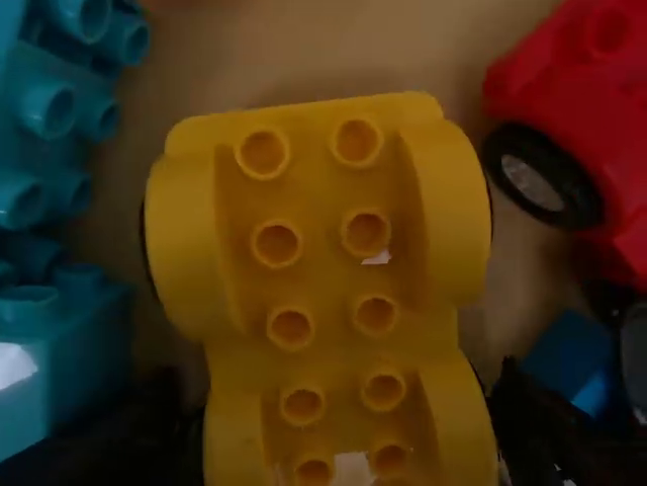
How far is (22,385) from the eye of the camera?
2.48 inches

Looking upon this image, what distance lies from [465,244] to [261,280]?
33 mm

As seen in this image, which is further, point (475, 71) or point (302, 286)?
point (475, 71)

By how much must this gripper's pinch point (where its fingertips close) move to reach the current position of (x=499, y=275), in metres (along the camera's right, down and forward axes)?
(0.044, -0.027, 0.009)

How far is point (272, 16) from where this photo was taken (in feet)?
0.285

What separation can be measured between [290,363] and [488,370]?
0.216 ft

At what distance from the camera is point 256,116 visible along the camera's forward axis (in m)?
0.067

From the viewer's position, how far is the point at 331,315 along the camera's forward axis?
0.069 m

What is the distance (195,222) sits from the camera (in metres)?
0.058

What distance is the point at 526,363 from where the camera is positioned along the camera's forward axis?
103 mm

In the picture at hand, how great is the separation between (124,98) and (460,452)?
0.323ft

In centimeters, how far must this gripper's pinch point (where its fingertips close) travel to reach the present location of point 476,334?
4.2

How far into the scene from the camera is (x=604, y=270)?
0.092 meters

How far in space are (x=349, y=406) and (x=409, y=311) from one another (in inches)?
0.84

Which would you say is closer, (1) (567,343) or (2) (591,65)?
(2) (591,65)

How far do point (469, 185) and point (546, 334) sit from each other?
6.6 cm

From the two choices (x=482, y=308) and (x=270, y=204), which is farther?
(x=482, y=308)

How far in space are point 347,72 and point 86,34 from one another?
0.169 feet

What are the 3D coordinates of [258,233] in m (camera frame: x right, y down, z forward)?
(-0.012, -0.002, 0.063)

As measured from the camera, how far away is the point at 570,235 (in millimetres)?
103

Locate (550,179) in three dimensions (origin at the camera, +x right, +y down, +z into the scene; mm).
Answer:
(44, -13, 79)

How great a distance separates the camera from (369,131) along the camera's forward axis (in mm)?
63

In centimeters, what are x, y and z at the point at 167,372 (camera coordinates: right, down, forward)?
(-3.7, 2.8, 8.8)

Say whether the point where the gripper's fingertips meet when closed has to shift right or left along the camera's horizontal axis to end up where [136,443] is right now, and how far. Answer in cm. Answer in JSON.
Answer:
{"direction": "left", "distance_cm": 3.8}
